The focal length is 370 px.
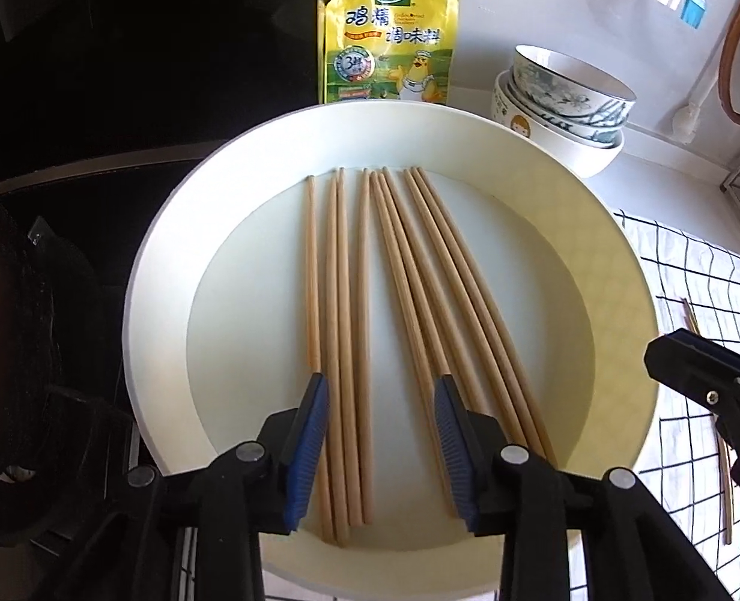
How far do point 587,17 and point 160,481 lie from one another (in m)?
0.47

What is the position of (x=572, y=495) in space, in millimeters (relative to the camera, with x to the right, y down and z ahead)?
(47, 46, 68)

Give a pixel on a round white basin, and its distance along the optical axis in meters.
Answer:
(167, 262), 0.179 meters

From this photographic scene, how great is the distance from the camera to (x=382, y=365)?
0.661ft

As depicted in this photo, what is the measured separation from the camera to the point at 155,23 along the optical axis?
19.1 centimetres

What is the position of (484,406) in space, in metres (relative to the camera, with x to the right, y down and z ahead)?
(0.063, 0.058, 0.191)

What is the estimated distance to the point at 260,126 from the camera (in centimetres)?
21.0

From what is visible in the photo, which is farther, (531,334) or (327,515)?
(531,334)

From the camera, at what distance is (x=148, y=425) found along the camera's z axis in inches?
4.75

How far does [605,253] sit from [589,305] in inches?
1.55

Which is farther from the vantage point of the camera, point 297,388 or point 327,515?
point 297,388

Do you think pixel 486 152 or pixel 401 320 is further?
pixel 486 152

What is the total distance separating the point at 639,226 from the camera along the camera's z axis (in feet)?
0.94

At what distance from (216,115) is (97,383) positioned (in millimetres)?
241

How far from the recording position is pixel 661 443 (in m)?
0.20

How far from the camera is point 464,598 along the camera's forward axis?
10.0 cm

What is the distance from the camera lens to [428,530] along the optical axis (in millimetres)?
158

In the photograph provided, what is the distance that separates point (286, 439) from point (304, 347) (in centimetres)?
11.7
